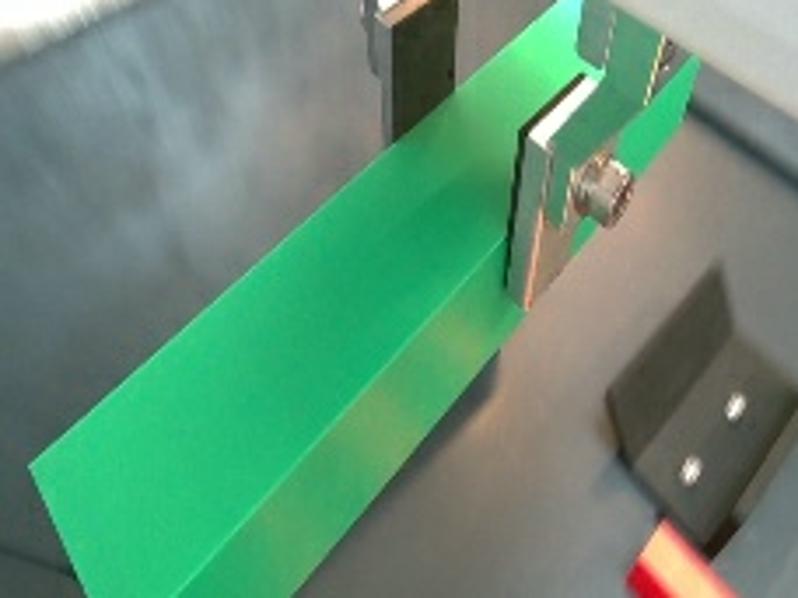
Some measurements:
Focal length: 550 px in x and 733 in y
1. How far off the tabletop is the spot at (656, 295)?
It's 0.000 m up.
